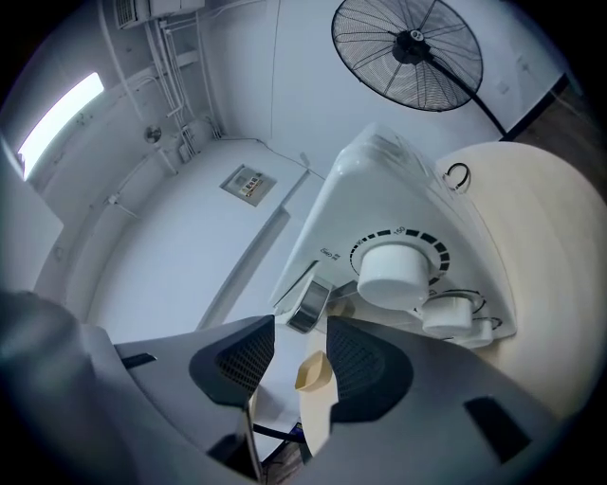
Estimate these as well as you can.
### The silver door handle at <310, 301>: more than 10 inches from the lens or not? (yes/no)
No.

### The surface at <385, 302>: more than 1 inch from the lens or not? (yes/no)
Yes.

### The surface at <285, 113>: more than 100 inches from the lens or not? (yes/no)
No.

### The surface at <293, 152>: more than 200 inches from the lens or not? (yes/no)
No.

### The surface at <296, 226>: more than 30 inches from the lens or not? (yes/no)
Yes.

### The surface at <210, 291>: more than 60 inches from the lens or not? (yes/no)
No.

### How far does the surface at <275, 278> lie from the point of view of this shot, in inches?
54 inches.

### How far into the scene is the surface at <193, 312>, counting from the camera, in inches?
41 inches.

